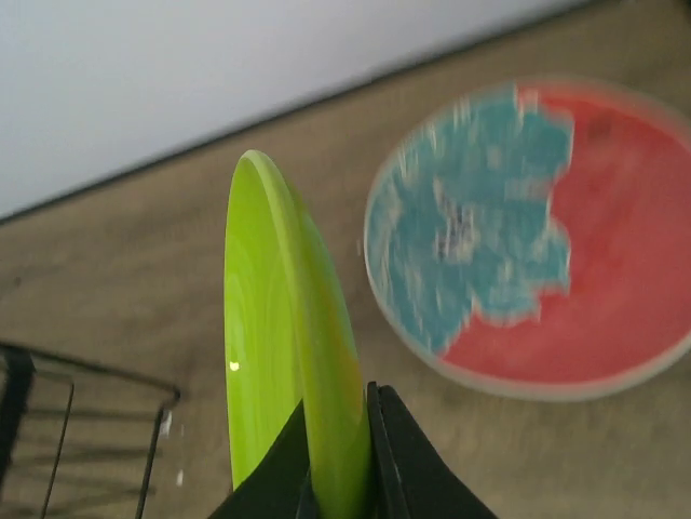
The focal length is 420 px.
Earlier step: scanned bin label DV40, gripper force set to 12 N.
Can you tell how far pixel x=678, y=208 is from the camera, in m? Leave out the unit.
0.241
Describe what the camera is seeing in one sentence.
A dark gripper holds a lime green plate-like disc edge-on above a brownish wood-look surface, with a round red and teal item to the right and part of a black wire rack at the lower left.
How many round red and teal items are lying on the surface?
There is one round red and teal item on the surface.
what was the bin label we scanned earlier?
It was DV40.
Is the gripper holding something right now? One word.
Yes
